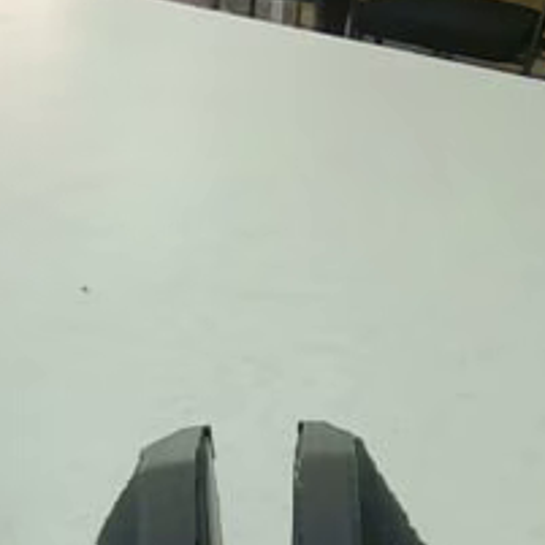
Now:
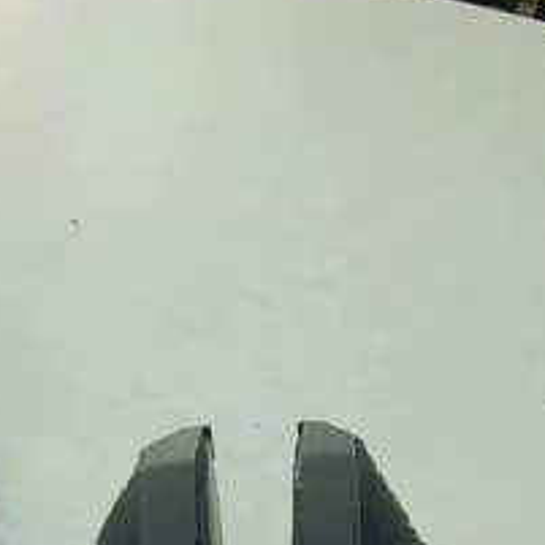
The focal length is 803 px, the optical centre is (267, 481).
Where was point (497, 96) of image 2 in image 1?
[509, 158]
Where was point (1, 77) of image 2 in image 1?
[19, 147]
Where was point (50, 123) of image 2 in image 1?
[65, 192]
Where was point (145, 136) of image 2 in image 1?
[158, 204]
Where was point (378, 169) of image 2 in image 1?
[389, 233]
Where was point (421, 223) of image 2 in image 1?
[432, 288]
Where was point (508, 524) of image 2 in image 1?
out of view
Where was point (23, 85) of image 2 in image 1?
[40, 155]
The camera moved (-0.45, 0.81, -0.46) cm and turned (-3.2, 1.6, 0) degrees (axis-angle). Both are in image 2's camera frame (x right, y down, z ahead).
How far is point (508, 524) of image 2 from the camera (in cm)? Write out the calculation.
In image 1: out of view, so can't triangulate
Depth by eye ≈ 20.9 cm
